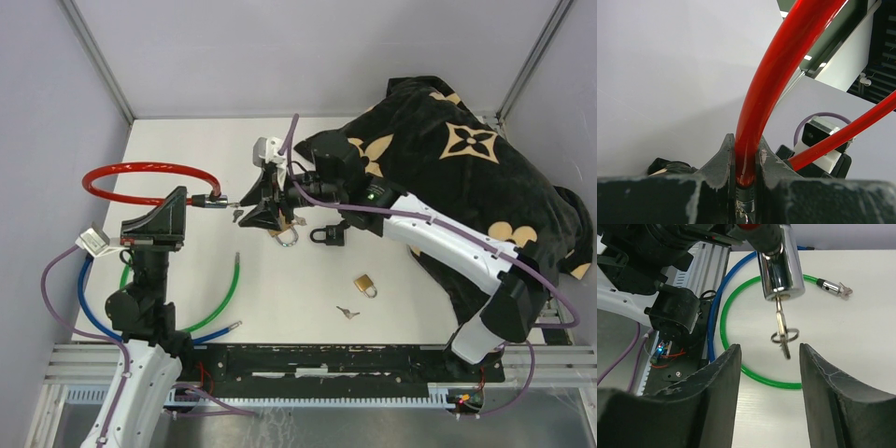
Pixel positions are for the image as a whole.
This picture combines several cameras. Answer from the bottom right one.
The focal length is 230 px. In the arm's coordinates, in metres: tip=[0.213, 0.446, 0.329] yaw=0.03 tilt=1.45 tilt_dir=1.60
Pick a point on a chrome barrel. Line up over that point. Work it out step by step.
Chrome barrel: pixel (780, 266)
Going straight down, the gripper lands at: (776, 423)
Gap right in the picture ≈ 0.008 m
Gap up in the picture ≈ 0.027 m
Picture right, in the arm's axes = (cos(yaw), sin(yaw)) = (cos(0.03), sin(0.03)) = (1.000, 0.030)
Picture up, in the arm's axes = (-sin(yaw), cos(yaw)) = (-0.030, 1.000)
Move = gap right × picture right + gap up × picture up = 0.008 × (1.000, 0.030) + 0.027 × (-0.030, 1.000) = (0.007, 0.027) m
Target = tip + move = (0.213, 0.446) + (0.007, 0.027) = (0.220, 0.473) m
Length of the move = √(0.007² + 0.027²) = 0.028 m
Lined up before the move (within 0.02 m)? 0.028 ≥ 0.02, so no
